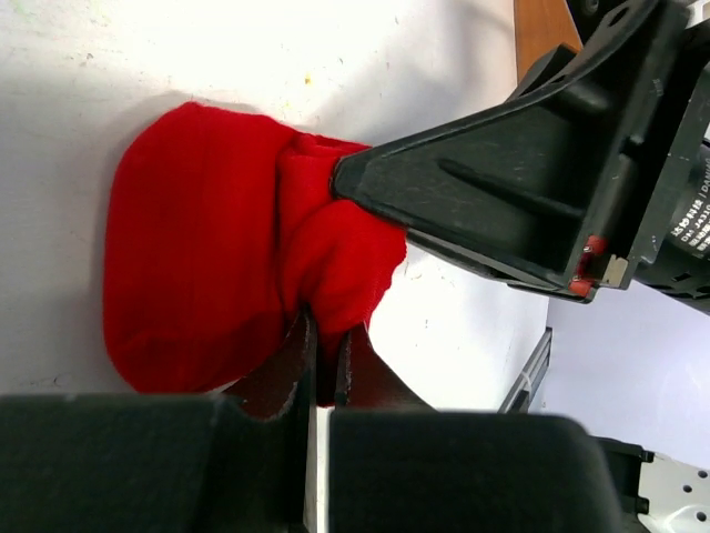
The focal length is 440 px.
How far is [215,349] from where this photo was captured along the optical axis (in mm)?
118

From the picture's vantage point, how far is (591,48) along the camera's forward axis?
14.1 cm

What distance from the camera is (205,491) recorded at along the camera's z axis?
1.31 inches

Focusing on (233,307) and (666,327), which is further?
(666,327)

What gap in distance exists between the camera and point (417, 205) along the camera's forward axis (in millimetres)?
136

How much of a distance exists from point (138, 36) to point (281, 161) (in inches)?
1.81

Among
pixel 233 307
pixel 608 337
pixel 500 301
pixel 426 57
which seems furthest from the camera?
pixel 608 337

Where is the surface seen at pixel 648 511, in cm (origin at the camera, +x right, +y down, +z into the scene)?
(26.4, 21.6, 38.4)

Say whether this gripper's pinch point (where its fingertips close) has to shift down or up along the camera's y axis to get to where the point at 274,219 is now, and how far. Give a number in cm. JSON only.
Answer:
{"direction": "up", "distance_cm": 3.3}

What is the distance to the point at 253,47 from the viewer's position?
13.0cm

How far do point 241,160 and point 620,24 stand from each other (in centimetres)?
12.6

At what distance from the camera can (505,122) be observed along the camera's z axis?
0.14m

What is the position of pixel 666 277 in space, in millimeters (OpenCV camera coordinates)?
(123, 3, 169)

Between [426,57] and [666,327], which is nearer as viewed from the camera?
[426,57]

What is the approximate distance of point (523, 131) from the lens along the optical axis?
138 mm

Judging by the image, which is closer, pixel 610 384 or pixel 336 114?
pixel 336 114

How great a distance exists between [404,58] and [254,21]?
0.10 meters

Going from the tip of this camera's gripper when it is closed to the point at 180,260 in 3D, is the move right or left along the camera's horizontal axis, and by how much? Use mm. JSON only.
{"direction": "left", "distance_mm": 38}

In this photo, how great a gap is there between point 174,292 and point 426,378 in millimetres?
214

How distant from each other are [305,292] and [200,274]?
0.103ft

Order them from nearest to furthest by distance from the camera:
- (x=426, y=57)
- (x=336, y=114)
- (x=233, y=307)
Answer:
(x=233, y=307), (x=336, y=114), (x=426, y=57)

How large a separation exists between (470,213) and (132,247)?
0.318 feet

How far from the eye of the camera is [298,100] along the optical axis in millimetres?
150

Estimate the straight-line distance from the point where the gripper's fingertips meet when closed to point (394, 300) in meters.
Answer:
0.09

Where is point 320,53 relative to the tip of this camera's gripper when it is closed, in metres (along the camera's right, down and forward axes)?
(-0.006, -0.095, 0.005)

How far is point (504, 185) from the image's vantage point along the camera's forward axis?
5.29 inches

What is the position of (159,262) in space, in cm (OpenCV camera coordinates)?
(-4.8, -0.2, 10.6)
